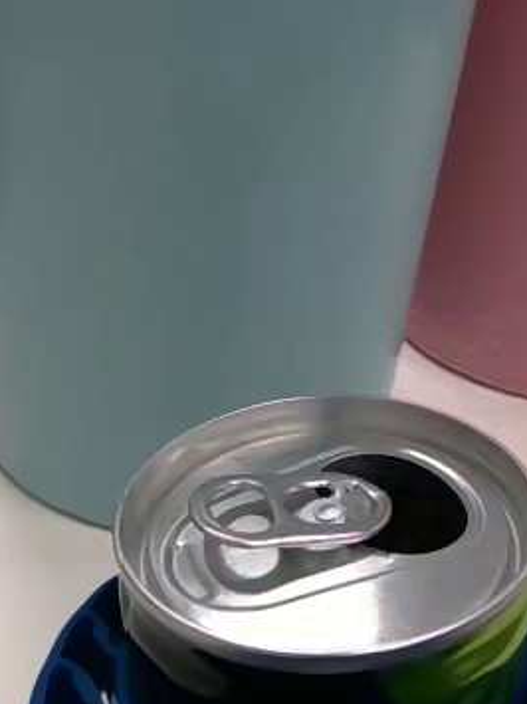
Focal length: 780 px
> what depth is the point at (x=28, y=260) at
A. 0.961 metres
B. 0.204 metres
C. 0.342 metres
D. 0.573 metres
B
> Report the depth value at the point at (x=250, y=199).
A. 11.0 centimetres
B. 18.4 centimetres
B
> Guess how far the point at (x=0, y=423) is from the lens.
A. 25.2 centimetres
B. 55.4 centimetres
A
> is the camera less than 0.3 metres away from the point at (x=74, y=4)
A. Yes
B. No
A
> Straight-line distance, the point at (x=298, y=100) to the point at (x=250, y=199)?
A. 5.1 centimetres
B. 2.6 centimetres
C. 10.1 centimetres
B
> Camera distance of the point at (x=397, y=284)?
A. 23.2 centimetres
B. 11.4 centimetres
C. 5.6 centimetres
A
